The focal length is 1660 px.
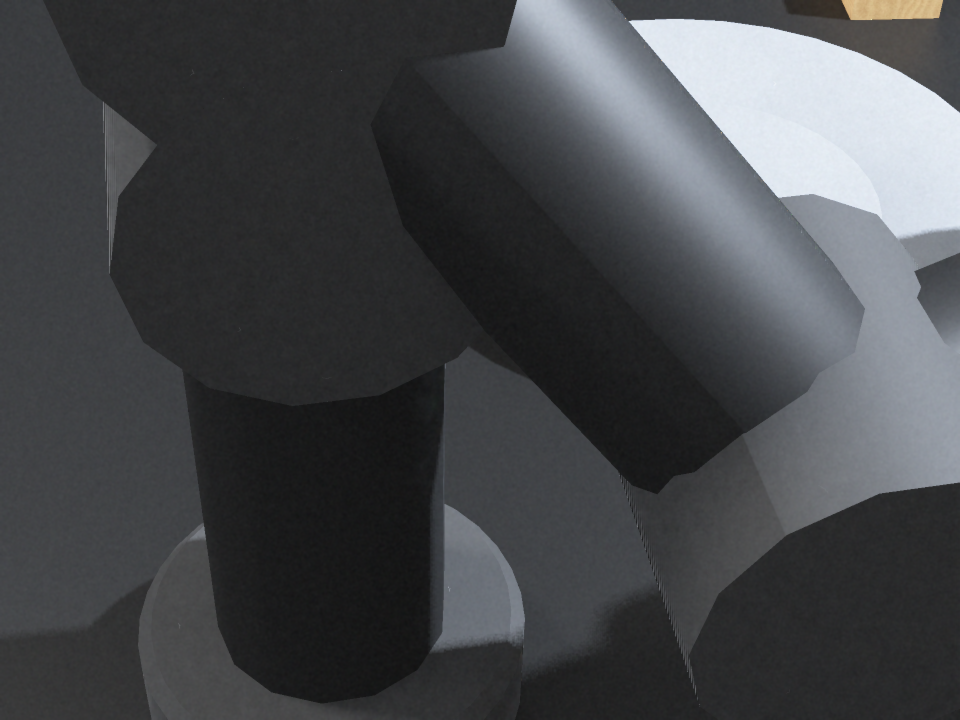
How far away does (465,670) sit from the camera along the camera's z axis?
0.452 metres

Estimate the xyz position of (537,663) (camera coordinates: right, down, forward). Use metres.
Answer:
(0.017, 0.091, 0.498)

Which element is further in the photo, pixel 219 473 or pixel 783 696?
pixel 219 473

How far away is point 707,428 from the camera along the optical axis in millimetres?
328

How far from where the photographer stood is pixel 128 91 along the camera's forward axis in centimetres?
29.1

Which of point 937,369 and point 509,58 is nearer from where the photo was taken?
point 509,58

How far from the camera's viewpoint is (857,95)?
709 millimetres

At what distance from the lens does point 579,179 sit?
0.309 m

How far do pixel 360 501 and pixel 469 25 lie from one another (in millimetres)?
138

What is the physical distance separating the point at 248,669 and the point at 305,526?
7.1 centimetres

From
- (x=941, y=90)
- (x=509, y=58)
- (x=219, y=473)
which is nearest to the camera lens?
(x=509, y=58)

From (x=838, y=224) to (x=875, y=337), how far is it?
0.128 feet

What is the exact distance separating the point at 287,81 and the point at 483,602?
0.700 ft

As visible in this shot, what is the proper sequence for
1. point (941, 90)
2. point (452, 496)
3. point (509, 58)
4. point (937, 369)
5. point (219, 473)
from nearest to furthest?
point (509, 58) < point (937, 369) < point (219, 473) < point (452, 496) < point (941, 90)

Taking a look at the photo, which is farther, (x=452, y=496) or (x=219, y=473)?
(x=452, y=496)

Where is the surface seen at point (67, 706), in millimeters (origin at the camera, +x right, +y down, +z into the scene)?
(-120, 101, 483)

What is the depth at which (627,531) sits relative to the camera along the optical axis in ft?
1.764

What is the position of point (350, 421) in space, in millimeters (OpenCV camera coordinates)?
(-29, 14, 375)

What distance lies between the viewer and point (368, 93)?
0.301m

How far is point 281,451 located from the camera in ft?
1.247

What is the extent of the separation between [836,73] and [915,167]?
0.228 feet

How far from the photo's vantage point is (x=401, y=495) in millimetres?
401

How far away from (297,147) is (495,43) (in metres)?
0.041
